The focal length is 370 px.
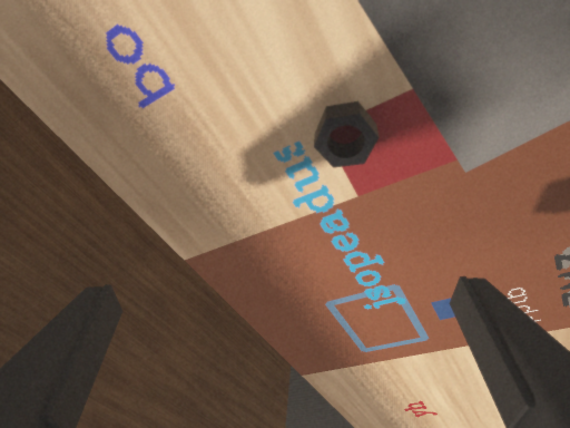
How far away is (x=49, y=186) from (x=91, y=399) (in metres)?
0.180

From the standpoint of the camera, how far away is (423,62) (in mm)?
98

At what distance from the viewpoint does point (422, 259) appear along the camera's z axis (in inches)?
5.69

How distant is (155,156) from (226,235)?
0.041 meters

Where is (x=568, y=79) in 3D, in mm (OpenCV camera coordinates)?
(74, -35, 97)

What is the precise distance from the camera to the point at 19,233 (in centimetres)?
28.7

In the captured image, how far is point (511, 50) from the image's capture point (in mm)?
94

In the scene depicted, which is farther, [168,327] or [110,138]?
[168,327]

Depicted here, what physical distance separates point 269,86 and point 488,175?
0.074m

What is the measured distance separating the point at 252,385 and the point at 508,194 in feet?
1.434

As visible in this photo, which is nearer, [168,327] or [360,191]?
[360,191]

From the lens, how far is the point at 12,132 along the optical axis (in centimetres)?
30.9

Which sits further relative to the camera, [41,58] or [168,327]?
[168,327]

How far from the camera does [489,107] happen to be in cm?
10.4

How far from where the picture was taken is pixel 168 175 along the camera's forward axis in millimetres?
130

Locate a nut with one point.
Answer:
(350, 149)

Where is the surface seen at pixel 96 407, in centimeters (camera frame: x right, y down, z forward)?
(-15.0, 15.3, 29.5)

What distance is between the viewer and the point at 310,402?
213.1 cm
